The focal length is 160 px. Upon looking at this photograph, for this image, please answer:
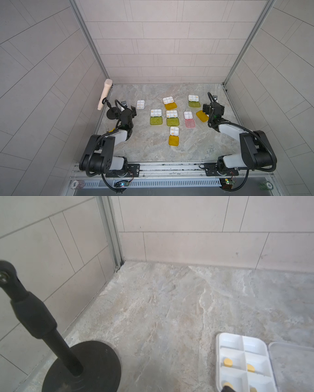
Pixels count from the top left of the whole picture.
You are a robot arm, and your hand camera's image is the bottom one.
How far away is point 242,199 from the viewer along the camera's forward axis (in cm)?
35.6

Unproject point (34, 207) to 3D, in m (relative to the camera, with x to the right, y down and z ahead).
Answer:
(-0.217, -0.142, 0.266)

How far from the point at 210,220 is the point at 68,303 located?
0.39 m

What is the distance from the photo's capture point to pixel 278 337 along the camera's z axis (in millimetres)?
253

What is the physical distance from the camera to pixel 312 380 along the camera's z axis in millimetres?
204

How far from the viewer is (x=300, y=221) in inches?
13.76

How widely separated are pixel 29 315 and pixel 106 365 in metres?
0.12

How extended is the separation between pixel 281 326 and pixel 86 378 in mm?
313

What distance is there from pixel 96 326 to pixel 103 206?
12.25 inches

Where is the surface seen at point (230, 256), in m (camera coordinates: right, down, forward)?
(0.190, -0.089, 0.425)

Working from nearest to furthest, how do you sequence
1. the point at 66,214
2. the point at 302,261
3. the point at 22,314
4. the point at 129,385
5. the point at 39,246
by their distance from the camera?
the point at 22,314
the point at 129,385
the point at 39,246
the point at 66,214
the point at 302,261

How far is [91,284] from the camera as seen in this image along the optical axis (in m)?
0.41

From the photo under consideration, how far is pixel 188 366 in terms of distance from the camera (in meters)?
0.22

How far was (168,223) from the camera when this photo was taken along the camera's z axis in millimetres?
427

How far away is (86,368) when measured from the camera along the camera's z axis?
210 mm

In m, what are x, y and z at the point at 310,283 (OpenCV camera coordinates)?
(0.308, -0.018, 0.341)

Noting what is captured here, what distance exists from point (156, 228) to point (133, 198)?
0.09 metres

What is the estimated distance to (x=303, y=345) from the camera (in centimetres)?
24.1

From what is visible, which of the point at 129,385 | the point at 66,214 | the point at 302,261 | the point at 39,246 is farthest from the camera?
the point at 302,261

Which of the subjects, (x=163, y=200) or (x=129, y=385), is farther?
(x=163, y=200)

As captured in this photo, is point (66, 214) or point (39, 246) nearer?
point (39, 246)

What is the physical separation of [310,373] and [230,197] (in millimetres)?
330

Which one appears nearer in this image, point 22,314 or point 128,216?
point 22,314
